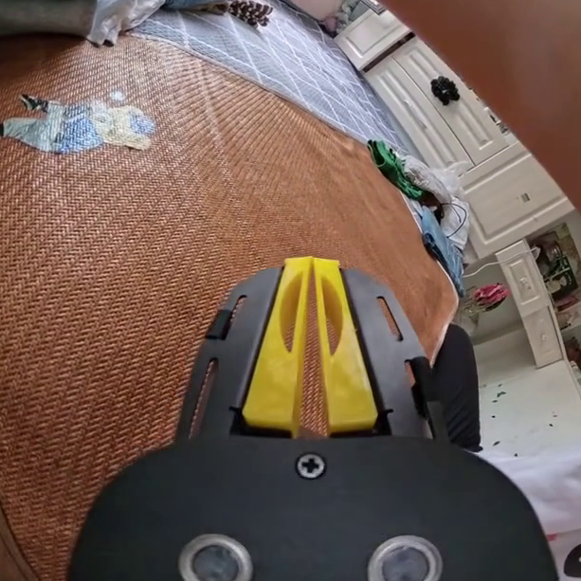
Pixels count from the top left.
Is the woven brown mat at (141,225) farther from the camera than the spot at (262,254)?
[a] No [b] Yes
a
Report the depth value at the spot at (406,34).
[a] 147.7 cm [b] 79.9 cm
a
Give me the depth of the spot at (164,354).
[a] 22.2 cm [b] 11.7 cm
a
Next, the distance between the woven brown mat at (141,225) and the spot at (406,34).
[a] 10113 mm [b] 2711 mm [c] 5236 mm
b
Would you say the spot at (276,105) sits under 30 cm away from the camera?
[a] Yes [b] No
b
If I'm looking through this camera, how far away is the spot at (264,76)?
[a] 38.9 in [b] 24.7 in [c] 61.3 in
b
